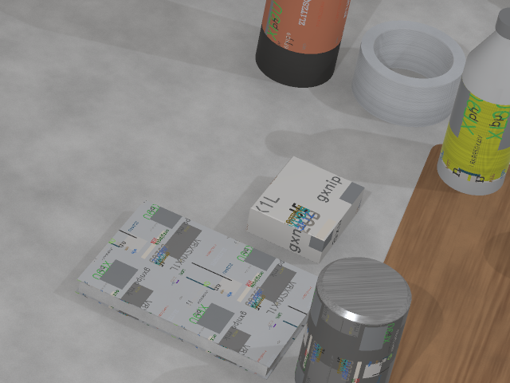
(1) Estimate depth: the book at 202,288.
Solution: Maybe 5.8 ft.
(2) Give the depth of the box at 304,209 relative to the camera.
Solution: 6.1 ft.
(3) How far away from the viewer does the can at 354,323 sit?
Solution: Estimated at 5.4 ft.
(4) depth from camera for the spot at 491,180
Solution: I'd say 6.3 ft.
(5) Find the distance between the can at 354,323 and the book at 202,288.
Solution: I get 0.6 ft.
(6) How far is the spot at 268,240 from me, looking through this camera?
Solution: The spot at 268,240 sits about 6.1 ft away.
(7) How far away from the viewer does the spot at 97,230 sit?
Solution: The spot at 97,230 sits about 6.0 ft away.
